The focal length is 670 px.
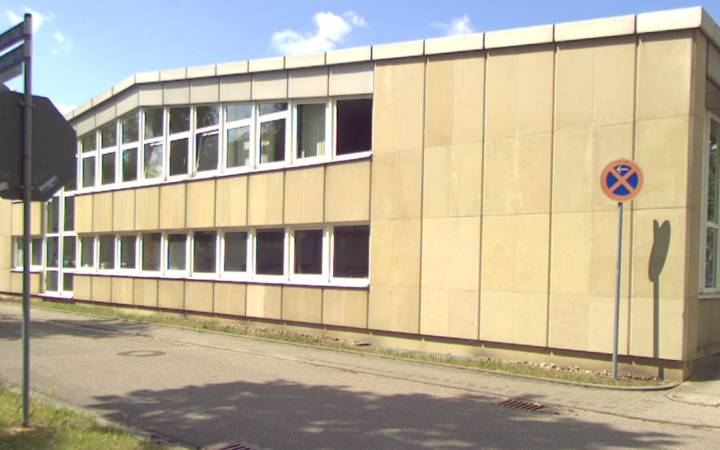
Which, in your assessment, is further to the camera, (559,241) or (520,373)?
(559,241)

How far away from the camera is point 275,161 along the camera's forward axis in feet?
58.6

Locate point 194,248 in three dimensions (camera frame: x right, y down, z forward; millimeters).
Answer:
(-4333, 579, 17120)

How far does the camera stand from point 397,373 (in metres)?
9.71

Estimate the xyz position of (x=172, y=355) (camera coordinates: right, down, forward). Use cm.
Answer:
(-310, 207, 1072)

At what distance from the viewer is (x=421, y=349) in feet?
40.5

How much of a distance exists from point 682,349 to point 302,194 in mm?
7860

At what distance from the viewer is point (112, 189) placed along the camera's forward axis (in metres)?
19.4

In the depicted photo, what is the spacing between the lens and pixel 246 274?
51.7ft

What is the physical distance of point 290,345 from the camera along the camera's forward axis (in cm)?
1257

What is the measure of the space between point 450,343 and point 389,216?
2.62 metres

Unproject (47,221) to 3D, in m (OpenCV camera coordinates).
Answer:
(-10.98, -0.13, 22.73)

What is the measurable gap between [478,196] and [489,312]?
6.31ft

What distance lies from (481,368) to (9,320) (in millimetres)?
12578

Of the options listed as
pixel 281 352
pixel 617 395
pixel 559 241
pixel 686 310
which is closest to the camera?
pixel 617 395

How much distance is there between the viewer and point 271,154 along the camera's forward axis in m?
17.7

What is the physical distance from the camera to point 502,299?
11327mm

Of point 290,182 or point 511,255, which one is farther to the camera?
point 290,182

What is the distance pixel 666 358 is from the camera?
9.72 m

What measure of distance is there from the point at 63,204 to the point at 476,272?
1583cm

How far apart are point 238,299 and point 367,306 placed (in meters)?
3.95

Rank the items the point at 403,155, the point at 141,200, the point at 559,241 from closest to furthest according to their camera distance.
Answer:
the point at 559,241 → the point at 403,155 → the point at 141,200

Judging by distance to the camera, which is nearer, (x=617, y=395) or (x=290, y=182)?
(x=617, y=395)
